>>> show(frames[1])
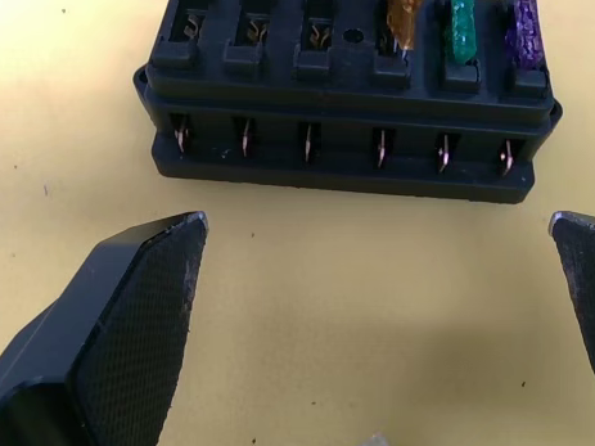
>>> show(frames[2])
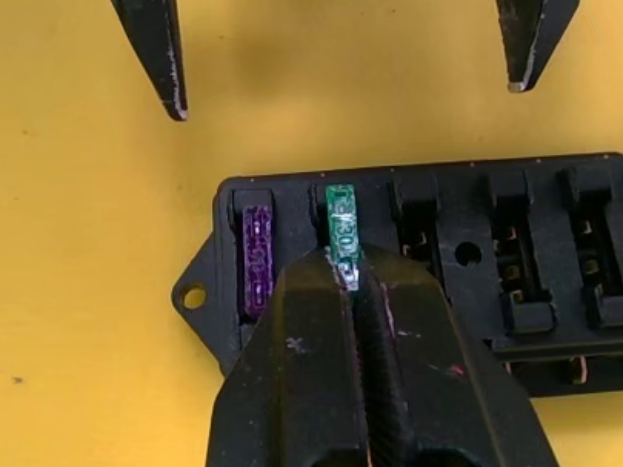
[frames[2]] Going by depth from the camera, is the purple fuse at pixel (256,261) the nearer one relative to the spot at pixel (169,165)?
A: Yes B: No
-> A
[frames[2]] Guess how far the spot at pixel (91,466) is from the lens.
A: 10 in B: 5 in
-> B
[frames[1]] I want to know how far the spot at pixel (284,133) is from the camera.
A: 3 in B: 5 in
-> B
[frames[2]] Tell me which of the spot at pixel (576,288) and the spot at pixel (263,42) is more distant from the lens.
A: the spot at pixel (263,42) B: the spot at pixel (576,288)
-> A
